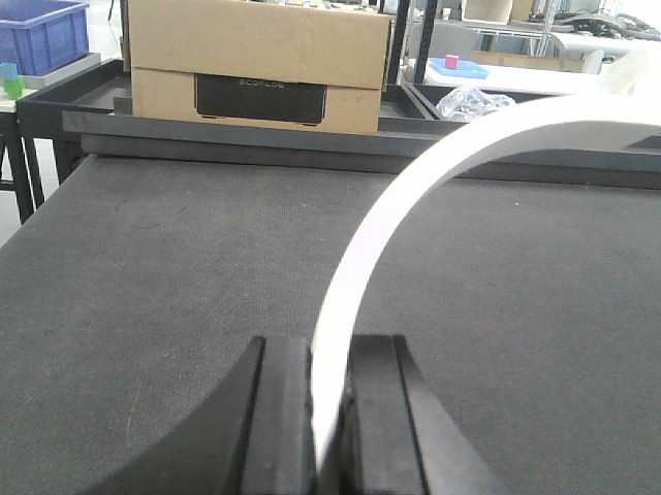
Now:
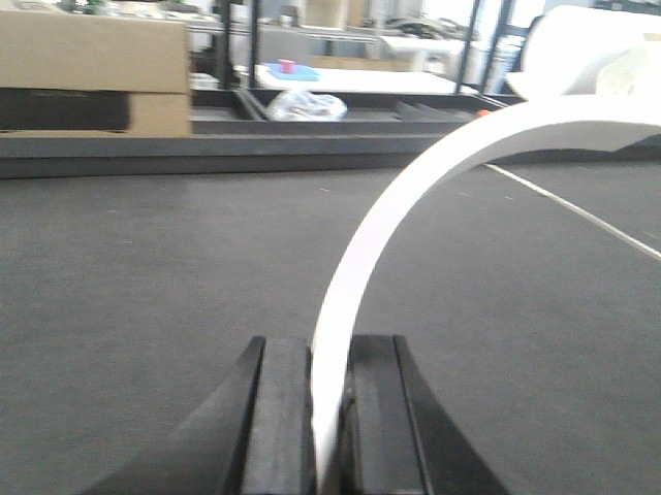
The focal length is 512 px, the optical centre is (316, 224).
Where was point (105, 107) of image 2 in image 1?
[301, 100]
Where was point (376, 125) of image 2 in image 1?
hidden
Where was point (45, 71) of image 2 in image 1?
[253, 62]
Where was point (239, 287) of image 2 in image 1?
[440, 303]
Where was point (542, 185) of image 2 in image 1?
out of view
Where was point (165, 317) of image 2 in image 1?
[369, 325]
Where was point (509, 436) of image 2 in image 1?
out of view
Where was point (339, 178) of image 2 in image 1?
[530, 190]
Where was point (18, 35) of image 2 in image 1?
[233, 26]
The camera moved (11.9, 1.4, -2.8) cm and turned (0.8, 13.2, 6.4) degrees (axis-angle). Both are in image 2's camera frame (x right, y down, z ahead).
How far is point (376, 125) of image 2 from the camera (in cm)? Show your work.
Match in image 1: hidden, so can't triangulate
Estimated depth ≈ 134.9 cm
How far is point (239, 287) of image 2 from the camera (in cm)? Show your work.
Match in image 1: (440, 303)
Lens distortion: small
Without the rotation = (440, 303) rotated by (-0.8, -13.2, -6.4) degrees = (328, 300)
Shift in x = 328 - 239 = 89 px
Pixels from centre = 328 - 316 = 12 px
Depth = (focal length × move right - pixels from centre × move ahead) / shift = (512 × 11.9 - 12 × (-2.8)) / 89 = (6092.8 - (-33.6)) / 89 = 6126.4 / 89 = 68.8 cm
